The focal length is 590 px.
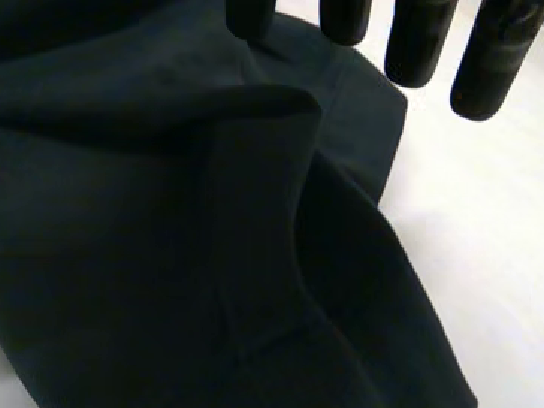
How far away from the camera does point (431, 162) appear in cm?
43.3

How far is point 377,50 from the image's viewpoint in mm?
512

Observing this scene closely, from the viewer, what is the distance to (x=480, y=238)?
0.399m

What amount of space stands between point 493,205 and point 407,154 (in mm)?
69

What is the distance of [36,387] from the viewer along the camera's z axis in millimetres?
231

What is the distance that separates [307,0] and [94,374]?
39.8 cm

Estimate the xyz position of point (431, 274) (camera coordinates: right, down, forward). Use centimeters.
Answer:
(9.7, 4.3, 36.6)

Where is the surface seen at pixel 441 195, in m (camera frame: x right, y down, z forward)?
(0.115, -0.005, 0.414)

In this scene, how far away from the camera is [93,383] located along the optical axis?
233mm

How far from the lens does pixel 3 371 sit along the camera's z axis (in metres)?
0.253

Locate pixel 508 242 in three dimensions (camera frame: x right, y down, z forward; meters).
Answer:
(0.157, 0.027, 0.404)

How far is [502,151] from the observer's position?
46.6 cm

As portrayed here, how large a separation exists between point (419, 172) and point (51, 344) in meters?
0.281

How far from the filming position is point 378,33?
531 millimetres

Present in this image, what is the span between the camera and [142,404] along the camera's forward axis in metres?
0.235
